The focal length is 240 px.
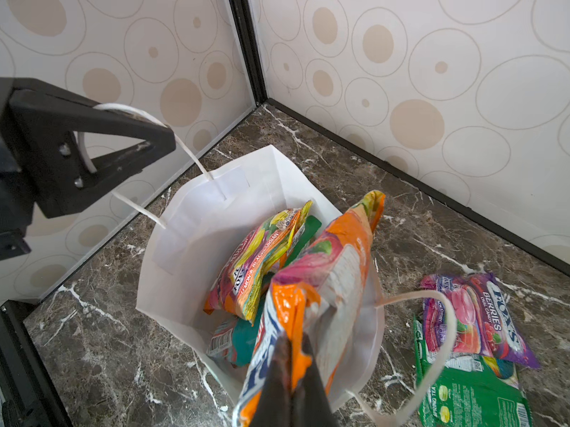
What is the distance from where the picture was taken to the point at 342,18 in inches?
16.37

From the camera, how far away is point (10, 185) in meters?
0.120

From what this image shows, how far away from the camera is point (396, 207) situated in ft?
1.618

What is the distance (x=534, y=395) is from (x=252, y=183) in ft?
1.645

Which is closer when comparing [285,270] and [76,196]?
[285,270]

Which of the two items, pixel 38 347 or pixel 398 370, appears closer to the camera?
pixel 398 370

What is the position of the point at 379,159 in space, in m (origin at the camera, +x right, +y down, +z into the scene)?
(0.228, -0.121, 0.566)

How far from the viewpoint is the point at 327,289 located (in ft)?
0.323

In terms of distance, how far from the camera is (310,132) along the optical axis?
613 mm

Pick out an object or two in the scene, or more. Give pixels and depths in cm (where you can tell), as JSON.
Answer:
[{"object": "orange snack packet", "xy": [336, 273]}, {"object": "purple packet", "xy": [477, 314], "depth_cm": 35.1}]

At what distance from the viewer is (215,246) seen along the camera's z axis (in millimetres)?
281

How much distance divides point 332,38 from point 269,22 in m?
0.167

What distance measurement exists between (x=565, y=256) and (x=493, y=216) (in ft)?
0.409

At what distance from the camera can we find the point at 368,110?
51.1 centimetres

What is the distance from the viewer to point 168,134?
17.9 centimetres

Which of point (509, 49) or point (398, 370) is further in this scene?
point (398, 370)

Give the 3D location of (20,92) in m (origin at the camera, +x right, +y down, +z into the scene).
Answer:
(-0.139, -0.060, 0.131)

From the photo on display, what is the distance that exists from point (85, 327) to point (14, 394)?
0.425 ft
